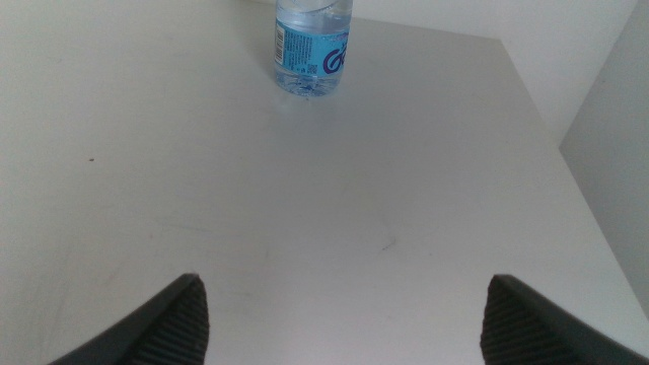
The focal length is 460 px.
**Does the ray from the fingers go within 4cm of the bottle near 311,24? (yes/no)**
No.

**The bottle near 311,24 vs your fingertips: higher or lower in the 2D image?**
Higher.

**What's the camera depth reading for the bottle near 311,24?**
Approximately 38.2cm.

